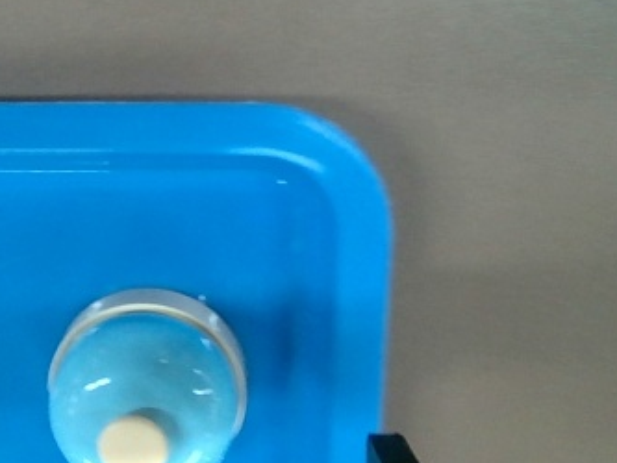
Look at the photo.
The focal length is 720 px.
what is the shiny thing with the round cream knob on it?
It's a dome-shaped object with a pale rim that looks like a bell.

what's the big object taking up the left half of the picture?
It's a tray with a raised rim.

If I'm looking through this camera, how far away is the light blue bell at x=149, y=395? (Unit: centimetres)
20.4

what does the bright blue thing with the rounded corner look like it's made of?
It looks like glossy plastic.

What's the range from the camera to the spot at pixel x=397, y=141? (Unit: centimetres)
23.0

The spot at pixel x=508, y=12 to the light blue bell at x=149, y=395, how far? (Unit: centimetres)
15.6

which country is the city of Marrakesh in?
Morocco

